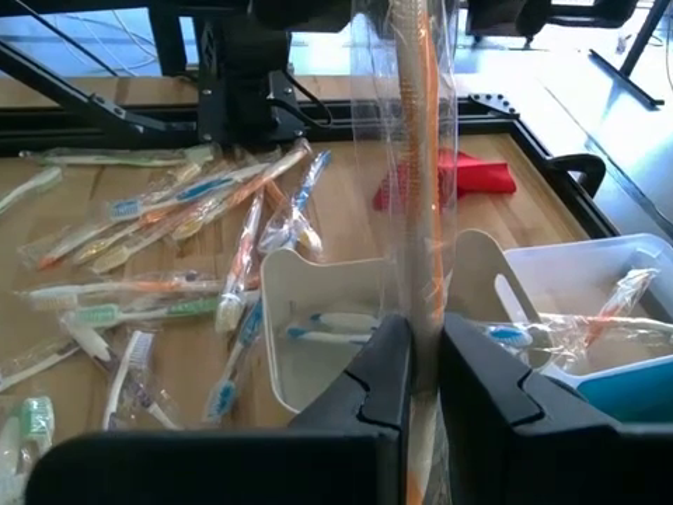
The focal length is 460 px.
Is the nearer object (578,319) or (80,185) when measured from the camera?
(578,319)

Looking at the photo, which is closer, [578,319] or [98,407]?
[98,407]

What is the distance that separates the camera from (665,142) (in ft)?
7.42

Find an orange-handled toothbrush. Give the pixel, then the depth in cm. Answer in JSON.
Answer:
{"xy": [417, 155], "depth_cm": 8.0}

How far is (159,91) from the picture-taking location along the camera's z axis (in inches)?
25.42

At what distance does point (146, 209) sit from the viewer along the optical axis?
18.53 inches

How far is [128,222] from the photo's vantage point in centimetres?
46.3

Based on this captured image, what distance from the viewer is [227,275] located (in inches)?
16.56

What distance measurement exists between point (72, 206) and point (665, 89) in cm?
338.6

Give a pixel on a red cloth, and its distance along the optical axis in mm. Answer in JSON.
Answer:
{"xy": [467, 178], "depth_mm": 517}

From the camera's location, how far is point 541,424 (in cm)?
5.5

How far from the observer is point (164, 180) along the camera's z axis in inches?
19.91

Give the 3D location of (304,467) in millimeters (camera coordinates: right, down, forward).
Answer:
(-2, 16, 34)

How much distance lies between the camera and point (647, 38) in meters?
2.56

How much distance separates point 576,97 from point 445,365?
9.740 ft

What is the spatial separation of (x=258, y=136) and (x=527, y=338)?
38.9 centimetres

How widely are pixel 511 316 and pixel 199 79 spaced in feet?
1.65

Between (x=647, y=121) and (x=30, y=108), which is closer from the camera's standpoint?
(x=30, y=108)

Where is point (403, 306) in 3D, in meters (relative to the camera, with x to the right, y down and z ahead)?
(0.013, 0.011, 0.089)
